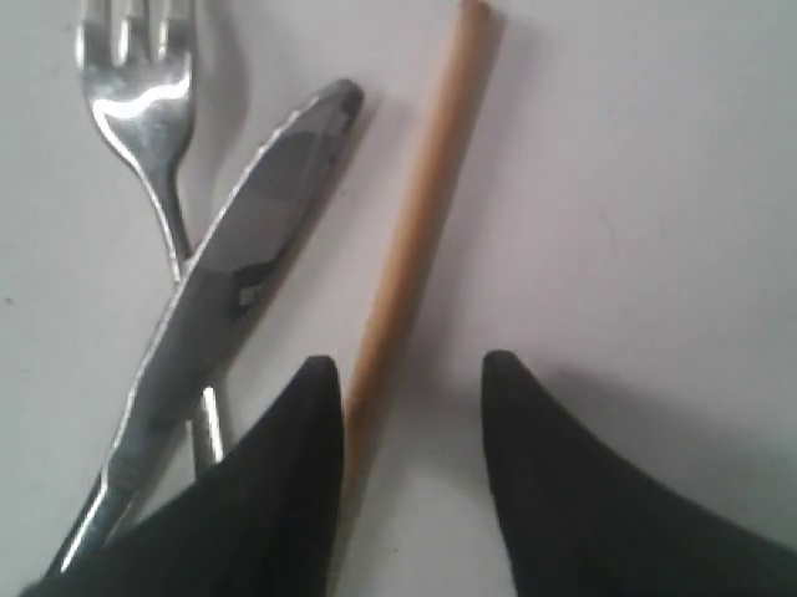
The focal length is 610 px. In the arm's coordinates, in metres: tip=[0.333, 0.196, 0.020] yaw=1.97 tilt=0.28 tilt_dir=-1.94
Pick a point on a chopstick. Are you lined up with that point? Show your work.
Chopstick: at (419, 210)
Going straight down, the gripper lands at: (408, 404)
Gap right in the picture ≈ 0.000 m
Gap up in the picture ≈ 0.042 m
Picture right, in the arm's axes = (cos(yaw), sin(yaw)) = (cos(1.97), sin(1.97)) = (-0.389, 0.921)
Picture up, in the arm's axes = (-sin(yaw), cos(yaw)) = (-0.921, -0.389)
Move = gap right × picture right + gap up × picture up = 0.000 × (-0.389, 0.921) + 0.042 × (-0.921, -0.389) = (-0.039, -0.016) m
New position = tip + move = (0.333, 0.196) + (-0.039, -0.016) = (0.294, 0.180) m
Length of the move = √((-0.039)² + (-0.016)²) = 0.042 m
Lined up (within 0.02 m)? 0.042 ≥ 0.02, so no
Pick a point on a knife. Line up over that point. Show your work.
Knife: at (235, 266)
Going straight down, the gripper lands at: (408, 404)
Gap right in the picture ≈ -0.039 m
Gap up in the picture ≈ 0.028 m
Picture right, in the arm's axes = (cos(yaw), sin(yaw)) = (cos(1.97), sin(1.97)) = (-0.389, 0.921)
Picture up, in the arm's axes = (-sin(yaw), cos(yaw)) = (-0.921, -0.389)
Move = gap right × picture right + gap up × picture up = -0.039 × (-0.389, 0.921) + 0.028 × (-0.921, -0.389) = (-0.011, -0.047) m
New position = tip + move = (0.333, 0.196) + (-0.011, -0.047) = (0.322, 0.149) m
Length of the move = √((-0.011)² + (-0.047)²) = 0.048 m
Already lined up (within 0.02 m)? 0.048 ≥ 0.02, so no
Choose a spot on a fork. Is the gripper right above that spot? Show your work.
Fork: at (135, 107)
Going straight down, the gripper lands at: (408, 404)
Gap right in the picture ≈ -0.063 m
Gap up in the picture ≈ 0.064 m
Picture right, in the arm's axes = (cos(yaw), sin(yaw)) = (cos(1.97), sin(1.97)) = (-0.389, 0.921)
Picture up, in the arm's axes = (-sin(yaw), cos(yaw)) = (-0.921, -0.389)
Move = gap right × picture right + gap up × picture up = -0.063 × (-0.389, 0.921) + 0.064 × (-0.921, -0.389) = (-0.034, -0.083) m
New position = tip + move = (0.333, 0.196) + (-0.034, -0.083) = (0.299, 0.113) m
Length of the move = √((-0.034)² + (-0.083)²) = 0.090 m
Lined up (within 0.02 m)? 0.090 ≥ 0.02, so no
